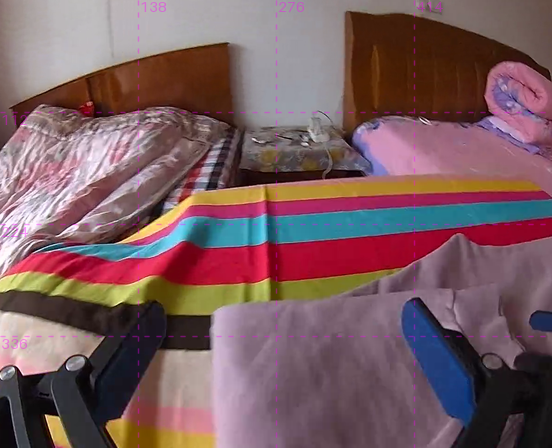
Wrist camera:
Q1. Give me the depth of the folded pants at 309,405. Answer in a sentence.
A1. The scene depth at the folded pants at 309,405 is 16.3 centimeters.

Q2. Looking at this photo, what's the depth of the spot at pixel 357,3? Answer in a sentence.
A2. The camera is separated from the spot at pixel 357,3 by 114.0 centimeters.

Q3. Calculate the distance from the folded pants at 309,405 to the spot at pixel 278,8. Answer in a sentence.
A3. The segment joining the folded pants at 309,405 and the spot at pixel 278,8 has a length of 156.7 centimeters.

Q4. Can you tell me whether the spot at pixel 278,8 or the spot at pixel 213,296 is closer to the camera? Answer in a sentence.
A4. Between the spot at pixel 278,8 and the spot at pixel 213,296, the one more in the foreground is the spot at pixel 213,296.

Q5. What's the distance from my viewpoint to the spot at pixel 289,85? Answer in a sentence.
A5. The depth of the spot at pixel 289,85 is 139.7 centimeters.

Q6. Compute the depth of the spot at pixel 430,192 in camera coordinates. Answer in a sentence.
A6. The camera is separated from the spot at pixel 430,192 by 46.7 centimeters.

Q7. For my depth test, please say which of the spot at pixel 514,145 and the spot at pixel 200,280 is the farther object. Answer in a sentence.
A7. Of the pair the spot at pixel 514,145 and the spot at pixel 200,280, the one farther out is the spot at pixel 514,145.

